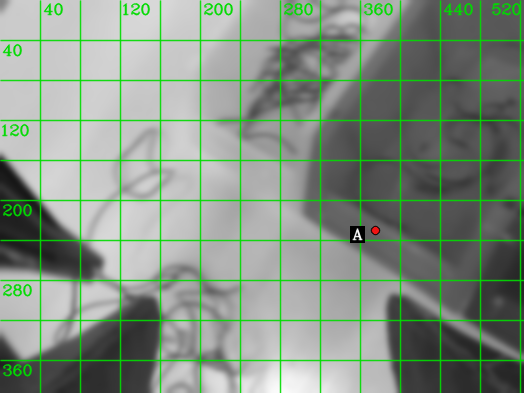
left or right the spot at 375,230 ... right
